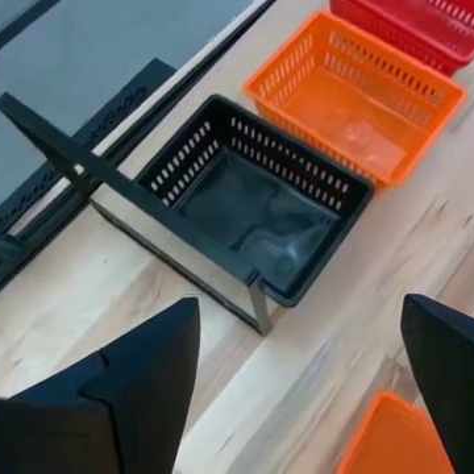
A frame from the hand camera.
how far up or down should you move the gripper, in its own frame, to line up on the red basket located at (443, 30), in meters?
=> In the gripper's own frame, the vertical correction needed to align with the red basket located at (443, 30) is 0.111 meters up.
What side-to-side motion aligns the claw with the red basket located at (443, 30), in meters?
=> It comes to 0.177 meters right.
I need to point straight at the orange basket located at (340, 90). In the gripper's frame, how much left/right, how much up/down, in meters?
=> It's 0.068 meters right and 0.052 meters up in the gripper's frame.
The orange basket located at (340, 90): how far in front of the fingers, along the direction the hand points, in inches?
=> 14.0 inches in the pointing direction.
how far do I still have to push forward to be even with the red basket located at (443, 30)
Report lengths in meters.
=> 0.391 meters forward.
